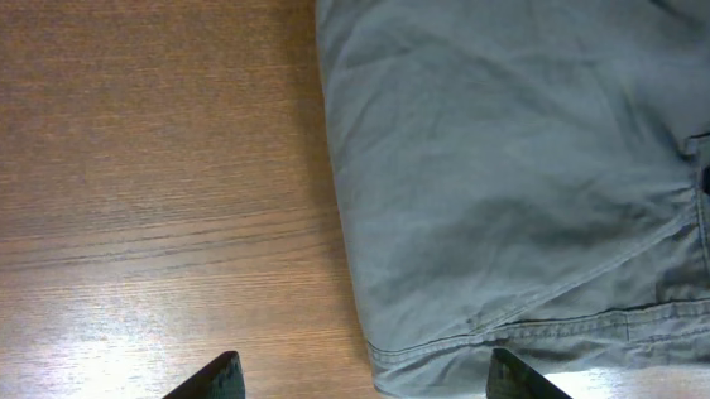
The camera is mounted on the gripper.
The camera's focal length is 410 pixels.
* **the shorts near column 521, row 190 sideways distance from gripper (m):** 0.082 right
* **the shorts near column 521, row 190 depth value (m):** 0.219
